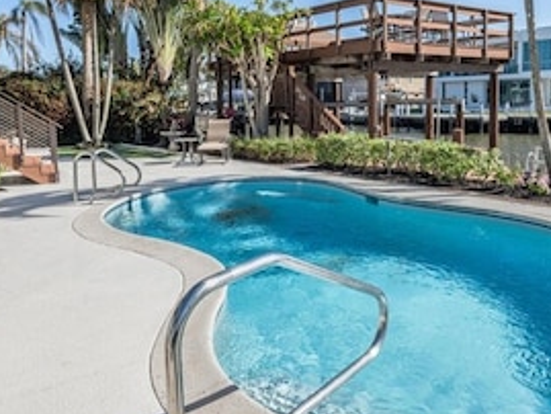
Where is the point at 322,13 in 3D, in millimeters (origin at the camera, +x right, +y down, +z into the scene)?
(1409, -5624, 14159)

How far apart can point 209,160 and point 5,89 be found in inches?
425

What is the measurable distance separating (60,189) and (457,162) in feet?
26.2

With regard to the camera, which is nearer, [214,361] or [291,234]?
[214,361]

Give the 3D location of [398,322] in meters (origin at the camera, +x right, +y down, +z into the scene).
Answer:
(1.23, 1.10, 5.01)

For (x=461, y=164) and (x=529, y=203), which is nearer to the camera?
(x=529, y=203)

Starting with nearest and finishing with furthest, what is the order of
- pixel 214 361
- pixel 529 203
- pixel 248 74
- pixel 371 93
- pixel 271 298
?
1. pixel 214 361
2. pixel 271 298
3. pixel 529 203
4. pixel 371 93
5. pixel 248 74

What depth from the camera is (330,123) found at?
15.6m

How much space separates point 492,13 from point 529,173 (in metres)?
7.11

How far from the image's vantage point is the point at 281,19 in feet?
45.2

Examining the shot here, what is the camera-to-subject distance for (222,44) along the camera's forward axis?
1447cm

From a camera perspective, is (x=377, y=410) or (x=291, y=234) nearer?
(x=377, y=410)

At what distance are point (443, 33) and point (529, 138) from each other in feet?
64.7

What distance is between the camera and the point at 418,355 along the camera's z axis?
443 centimetres

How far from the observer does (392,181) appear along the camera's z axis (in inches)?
434

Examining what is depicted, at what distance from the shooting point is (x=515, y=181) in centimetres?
930

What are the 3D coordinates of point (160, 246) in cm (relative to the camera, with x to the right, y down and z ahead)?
(-132, 44, 638)

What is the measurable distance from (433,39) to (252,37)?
5116 mm

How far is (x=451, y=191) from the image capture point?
964 cm

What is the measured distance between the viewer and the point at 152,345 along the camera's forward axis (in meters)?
3.85

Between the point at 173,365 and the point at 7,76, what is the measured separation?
23.7m

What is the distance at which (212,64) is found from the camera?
69.9 ft

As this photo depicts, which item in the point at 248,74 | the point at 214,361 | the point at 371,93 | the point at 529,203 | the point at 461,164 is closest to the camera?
the point at 214,361
